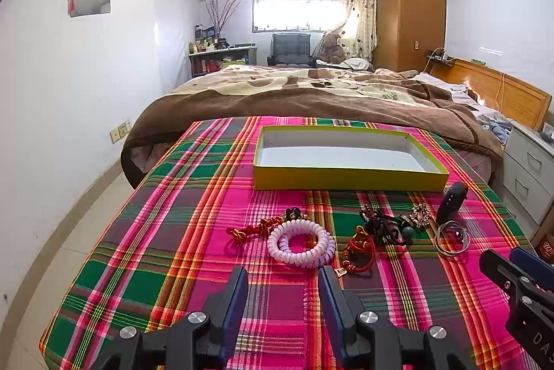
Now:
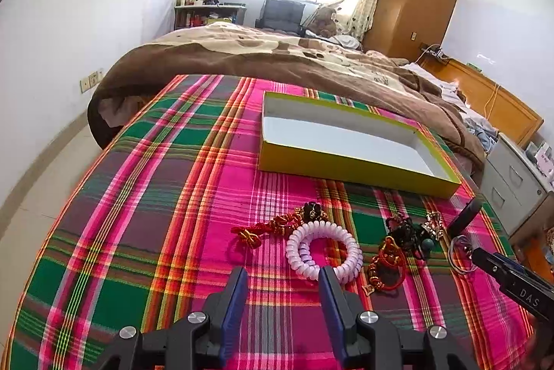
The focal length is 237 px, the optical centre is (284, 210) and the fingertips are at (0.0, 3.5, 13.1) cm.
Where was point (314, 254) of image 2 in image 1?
[294, 246]
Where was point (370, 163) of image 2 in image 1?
[357, 170]
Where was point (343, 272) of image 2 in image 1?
[311, 255]
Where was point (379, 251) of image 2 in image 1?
[351, 240]
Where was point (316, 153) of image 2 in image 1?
[304, 169]
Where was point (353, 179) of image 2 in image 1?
[337, 186]
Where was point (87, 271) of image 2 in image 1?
[122, 266]
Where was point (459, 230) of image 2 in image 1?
[446, 216]
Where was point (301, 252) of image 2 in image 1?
[280, 244]
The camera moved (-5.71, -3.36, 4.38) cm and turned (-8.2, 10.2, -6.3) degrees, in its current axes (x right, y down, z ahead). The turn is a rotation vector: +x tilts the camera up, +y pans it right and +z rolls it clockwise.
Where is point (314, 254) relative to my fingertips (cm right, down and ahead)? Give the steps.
Same point in image 1: (294, 246)
Lens distortion: small
With the camera's turn undone = (294, 246) rotated by (8.2, -10.2, 6.3) degrees = (250, 211)
Shift in x = 250 − 314 = -64 px
Pixels from centre = 250 − 284 = -34 px
Depth = (focal length × move right − pixels from centre × move ahead) ÷ shift = (237 × (-5.71) − (-34) × 4.38) ÷ (-64) = (-1353.27 − (-148.92)) ÷ (-64) = -1204.35 ÷ (-64) = 18.8 cm
Right of the camera = (x − centre x) × depth ÷ focal length = (314 − 284) × 18.8 ÷ 237 = 2.4 cm
Down from the camera = (y − centre y) × depth ÷ focal length = (254 − 210) × 18.8 ÷ 237 = 3.5 cm
Offset = (right, down, depth) − fingertips = (2.4, 3.5, 18.8) − (0.0, 3.5, 13.1) = (2.4, 0.0, 5.7) cm
Would closing now pinch that exact spot? no
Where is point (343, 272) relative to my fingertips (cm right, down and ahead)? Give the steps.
Same point in image 1: (311, 255)
Lens distortion: small
With the camera's turn undone = (311, 255) rotated by (8.2, -10.2, 6.3) degrees = (265, 221)
Shift in x = 265 − 343 = -78 px
Pixels from centre = 265 − 284 = -19 px
Depth = (focal length × move right − pixels from centre × move ahead) ÷ shift = (237 × (-5.71) − (-19) × 4.38) ÷ (-78) = (-1353.27 − (-83.22)) ÷ (-78) = -1270.05 ÷ (-78) = 16.3 cm
Right of the camera ≈ 4.2 cm
Down from the camera ≈ 4.4 cm
Offset = (right, down, depth) − fingertips = (4.2, 4.4, 16.3) − (0.0, 3.5, 13.1) = (4.2, 0.9, 3.2) cm
Would closing now pinch that exact spot? no
